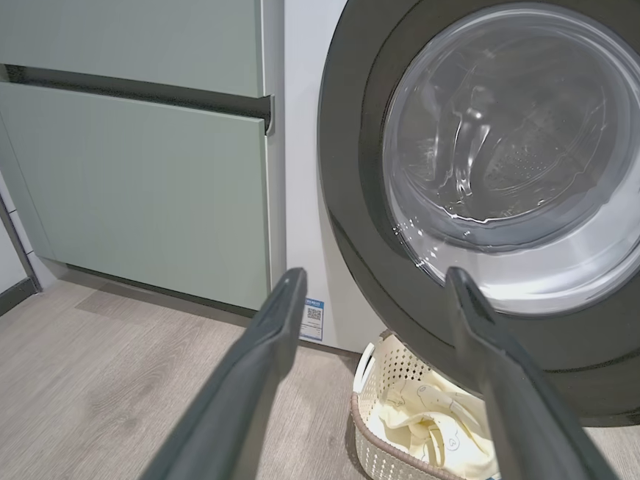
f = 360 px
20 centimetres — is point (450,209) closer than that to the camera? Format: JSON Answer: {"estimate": false}
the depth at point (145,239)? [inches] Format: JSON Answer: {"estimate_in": 30.6}
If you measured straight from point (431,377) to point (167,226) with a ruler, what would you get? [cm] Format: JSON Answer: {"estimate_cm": 56.0}
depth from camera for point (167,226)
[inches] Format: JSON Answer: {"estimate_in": 28.8}
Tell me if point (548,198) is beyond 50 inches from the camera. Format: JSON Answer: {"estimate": false}
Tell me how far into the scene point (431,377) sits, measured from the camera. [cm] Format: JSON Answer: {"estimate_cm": 61.0}
